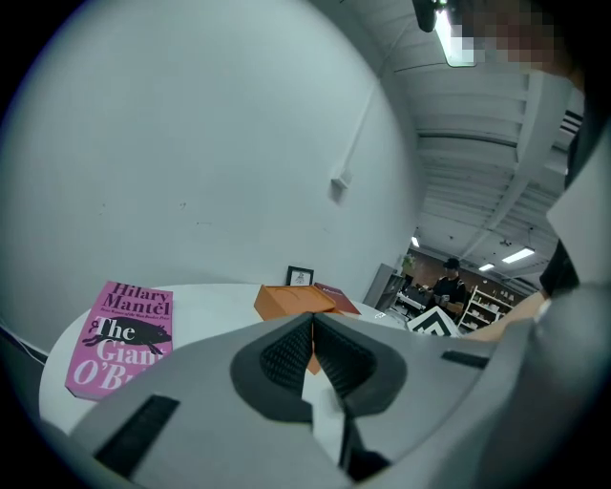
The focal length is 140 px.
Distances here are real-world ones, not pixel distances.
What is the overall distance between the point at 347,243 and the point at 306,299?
19.29 inches

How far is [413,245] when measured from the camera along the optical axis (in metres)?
4.007

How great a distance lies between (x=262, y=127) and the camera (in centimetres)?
38.3

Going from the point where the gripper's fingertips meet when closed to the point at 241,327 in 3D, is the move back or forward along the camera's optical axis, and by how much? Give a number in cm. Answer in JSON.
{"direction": "forward", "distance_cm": 20.0}

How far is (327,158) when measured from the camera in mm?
576

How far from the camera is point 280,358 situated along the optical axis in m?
0.065

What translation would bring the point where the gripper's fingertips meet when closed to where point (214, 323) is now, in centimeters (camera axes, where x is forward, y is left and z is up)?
(17.0, 22.8, -13.6)

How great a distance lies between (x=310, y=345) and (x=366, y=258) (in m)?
1.092

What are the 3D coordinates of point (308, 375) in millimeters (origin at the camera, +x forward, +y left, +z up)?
(248, -3, -289)

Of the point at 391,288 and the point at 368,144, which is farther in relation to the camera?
the point at 391,288

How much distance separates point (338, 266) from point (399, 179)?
962mm

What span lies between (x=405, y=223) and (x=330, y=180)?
4.404ft

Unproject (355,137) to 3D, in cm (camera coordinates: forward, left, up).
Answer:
(62.2, -24.6, 54.5)

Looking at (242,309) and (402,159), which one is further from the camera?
(402,159)

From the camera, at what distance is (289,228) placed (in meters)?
0.577

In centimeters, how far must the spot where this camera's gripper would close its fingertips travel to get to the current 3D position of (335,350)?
3.8

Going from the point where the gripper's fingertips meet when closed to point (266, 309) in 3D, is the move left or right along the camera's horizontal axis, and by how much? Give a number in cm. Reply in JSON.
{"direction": "left", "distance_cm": 12.1}

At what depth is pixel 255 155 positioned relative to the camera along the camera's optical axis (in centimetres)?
40.6

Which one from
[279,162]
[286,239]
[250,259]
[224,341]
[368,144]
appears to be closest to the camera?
[224,341]

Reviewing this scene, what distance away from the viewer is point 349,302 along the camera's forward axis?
2.205ft

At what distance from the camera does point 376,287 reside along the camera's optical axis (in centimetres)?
132.0

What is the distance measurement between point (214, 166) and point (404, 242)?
205.1 cm

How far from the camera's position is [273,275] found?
0.597 m

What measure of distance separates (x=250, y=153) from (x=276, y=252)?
37.2 cm

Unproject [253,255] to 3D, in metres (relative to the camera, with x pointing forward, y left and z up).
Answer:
(0.515, 0.201, -0.046)

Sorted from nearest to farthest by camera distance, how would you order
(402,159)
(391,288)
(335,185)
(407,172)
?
1. (335,185)
2. (402,159)
3. (407,172)
4. (391,288)
